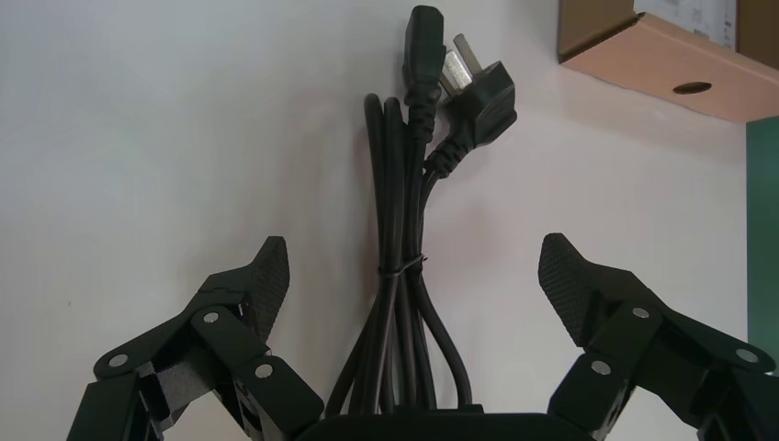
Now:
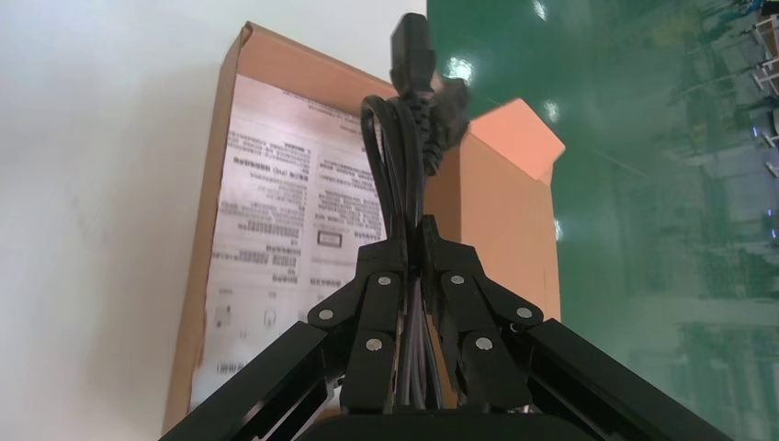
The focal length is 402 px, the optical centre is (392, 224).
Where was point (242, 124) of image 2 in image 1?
out of view
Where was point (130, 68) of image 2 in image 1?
out of view
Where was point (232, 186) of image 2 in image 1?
out of view
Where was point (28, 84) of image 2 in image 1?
out of view
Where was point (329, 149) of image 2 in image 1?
out of view
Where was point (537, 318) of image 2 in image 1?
on the gripper
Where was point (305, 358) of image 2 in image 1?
on the gripper
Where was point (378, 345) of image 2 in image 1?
on the gripper
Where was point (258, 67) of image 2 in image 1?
out of view
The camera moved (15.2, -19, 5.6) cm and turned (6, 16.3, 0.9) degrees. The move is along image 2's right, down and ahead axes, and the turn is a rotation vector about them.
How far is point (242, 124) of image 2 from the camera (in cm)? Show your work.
Same point in image 1: out of view, so can't triangulate
Depth by eye ≈ 28.9 cm
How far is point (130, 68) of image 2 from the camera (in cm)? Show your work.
Same point in image 1: out of view, so can't triangulate
Depth by eye ≈ 25.2 cm
